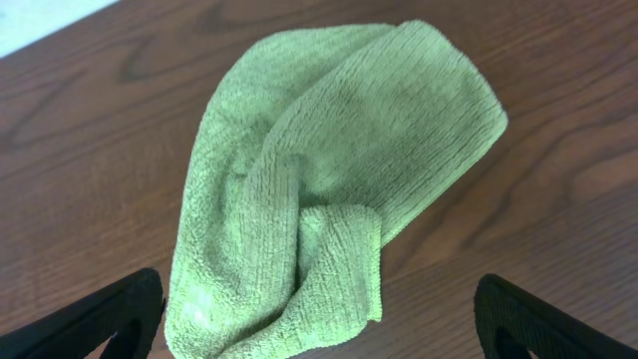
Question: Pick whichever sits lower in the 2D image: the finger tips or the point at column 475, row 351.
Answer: the point at column 475, row 351

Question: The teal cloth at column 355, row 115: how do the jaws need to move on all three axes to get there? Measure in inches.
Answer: right: 1.0; up: 0.8; forward: 5.6

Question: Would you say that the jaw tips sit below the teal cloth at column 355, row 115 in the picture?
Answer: yes

